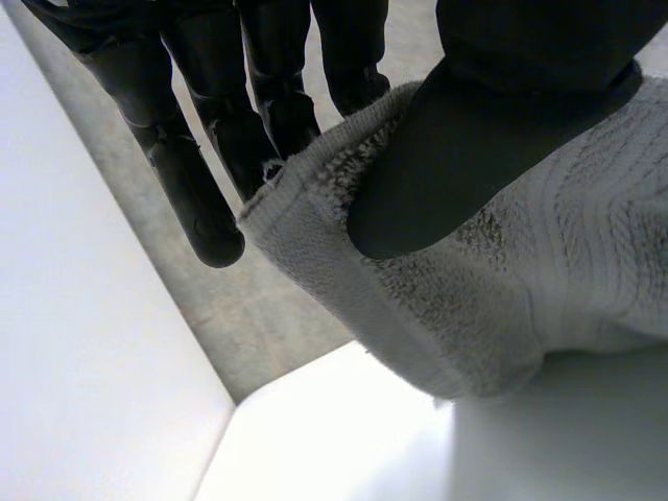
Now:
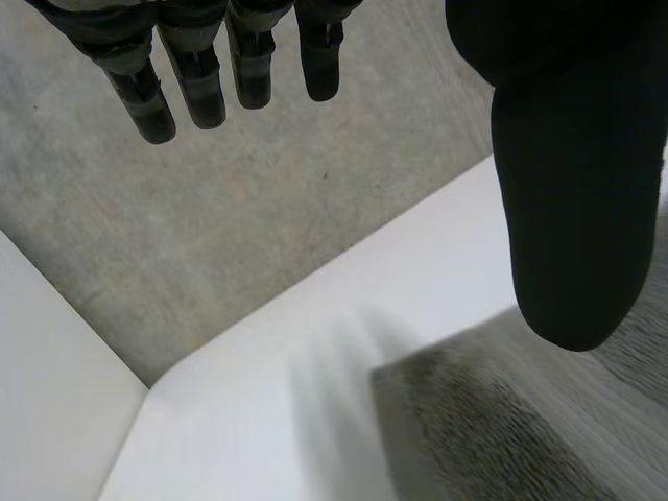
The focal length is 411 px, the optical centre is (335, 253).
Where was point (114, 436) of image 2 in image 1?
[211, 439]
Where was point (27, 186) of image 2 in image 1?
[173, 229]
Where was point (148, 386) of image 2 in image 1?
[236, 403]
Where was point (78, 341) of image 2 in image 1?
[192, 356]
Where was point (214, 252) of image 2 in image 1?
[305, 296]
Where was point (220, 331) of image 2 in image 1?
[300, 364]
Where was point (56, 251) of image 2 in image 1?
[184, 281]
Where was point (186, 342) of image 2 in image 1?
[271, 370]
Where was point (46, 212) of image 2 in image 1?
[182, 250]
